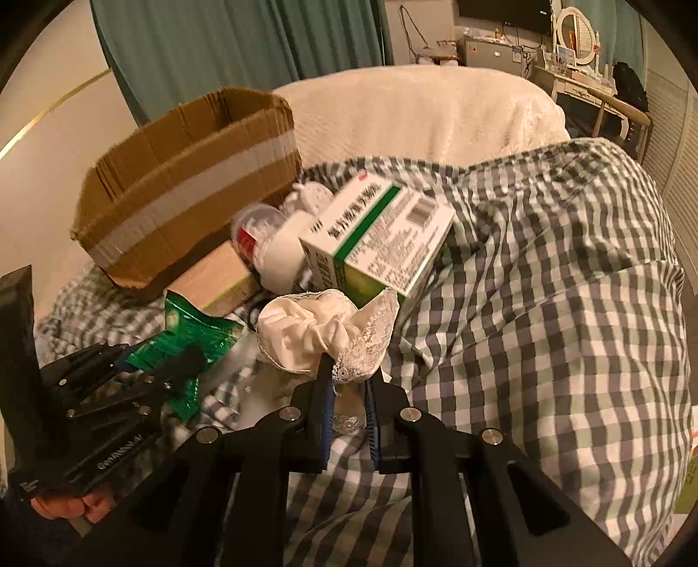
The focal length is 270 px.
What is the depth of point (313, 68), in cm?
172.0
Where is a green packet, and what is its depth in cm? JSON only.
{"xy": [187, 327], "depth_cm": 16.3}
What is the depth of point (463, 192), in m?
0.230
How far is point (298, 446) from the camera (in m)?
0.066
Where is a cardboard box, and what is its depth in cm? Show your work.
Location: (381, 233)
Opposite edges: (318, 217), (430, 267)
Size in the image = √((430 − 318)² + (267 − 217)²) = 123 px
Real size ≈ 7.7 cm
Distance = focal length × real size ÷ size in the image = 270 × 7.7 ÷ 123 = 16.9 cm
